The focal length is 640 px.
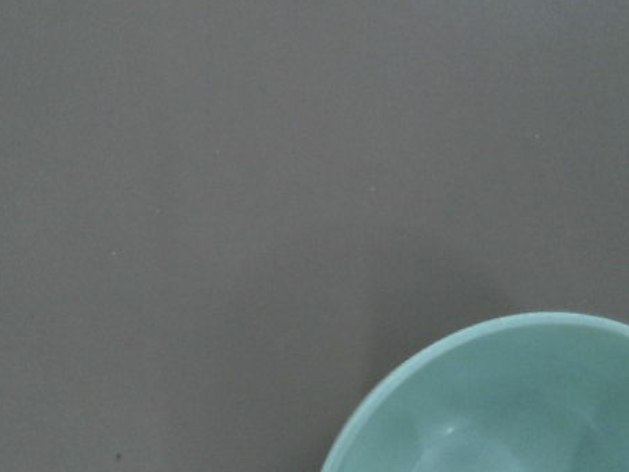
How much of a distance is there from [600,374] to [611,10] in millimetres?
140

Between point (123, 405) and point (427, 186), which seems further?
point (427, 186)

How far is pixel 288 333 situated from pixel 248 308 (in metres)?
0.02

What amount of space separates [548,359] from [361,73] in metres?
0.12

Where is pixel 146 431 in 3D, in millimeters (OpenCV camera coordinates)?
(-54, 63, 206)

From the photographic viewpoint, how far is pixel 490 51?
235mm

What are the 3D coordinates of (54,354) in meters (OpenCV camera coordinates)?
(-0.084, 0.038, 0.206)

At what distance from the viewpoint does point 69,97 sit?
0.22 m

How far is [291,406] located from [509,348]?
75mm

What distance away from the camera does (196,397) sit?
209 mm

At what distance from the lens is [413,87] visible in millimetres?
230

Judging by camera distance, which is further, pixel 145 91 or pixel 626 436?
pixel 145 91

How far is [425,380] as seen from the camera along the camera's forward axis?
0.626 feet

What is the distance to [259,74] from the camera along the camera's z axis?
0.736 ft

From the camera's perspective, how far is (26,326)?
20.6cm

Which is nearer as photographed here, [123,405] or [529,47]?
[123,405]

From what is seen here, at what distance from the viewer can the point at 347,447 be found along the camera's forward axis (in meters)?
0.17

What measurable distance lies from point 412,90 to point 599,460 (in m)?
0.14

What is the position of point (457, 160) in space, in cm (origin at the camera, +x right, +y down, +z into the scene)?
(5.1, -2.7, 22.9)

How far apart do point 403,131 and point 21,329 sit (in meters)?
0.14

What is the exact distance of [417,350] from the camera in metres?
0.22
